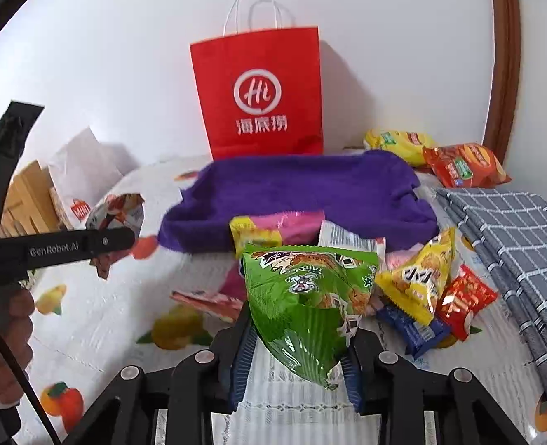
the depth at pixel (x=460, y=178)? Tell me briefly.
Approximately 34.9cm.
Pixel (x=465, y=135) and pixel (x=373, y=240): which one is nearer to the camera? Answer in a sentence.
Pixel (x=373, y=240) is closest.
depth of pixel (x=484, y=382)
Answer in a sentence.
Its depth is about 12.2cm.
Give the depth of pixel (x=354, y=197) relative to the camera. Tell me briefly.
Depth: 36.5cm.
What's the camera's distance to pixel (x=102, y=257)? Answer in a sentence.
The camera is 17.3cm from pixel (x=102, y=257).
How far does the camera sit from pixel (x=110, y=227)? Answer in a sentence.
It's roughly 17.7cm from the lens.
